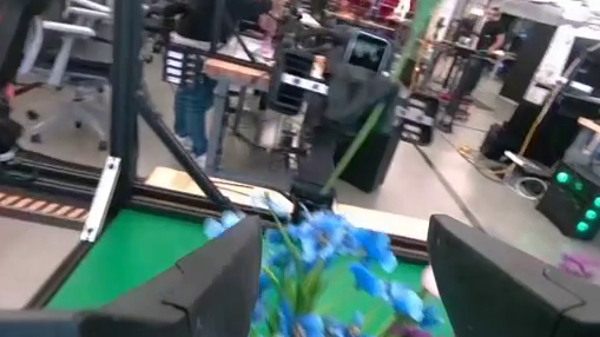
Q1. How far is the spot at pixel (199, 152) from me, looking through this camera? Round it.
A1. approx. 2.4 m

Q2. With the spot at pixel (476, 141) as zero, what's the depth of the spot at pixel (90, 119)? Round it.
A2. approx. -2.0 m

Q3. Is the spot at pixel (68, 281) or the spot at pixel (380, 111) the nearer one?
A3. the spot at pixel (380, 111)

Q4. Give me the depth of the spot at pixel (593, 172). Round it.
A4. approx. 3.1 m

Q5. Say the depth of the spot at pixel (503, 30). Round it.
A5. approx. 4.7 m

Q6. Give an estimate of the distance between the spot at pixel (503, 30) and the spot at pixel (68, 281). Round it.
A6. approx. 5.4 m

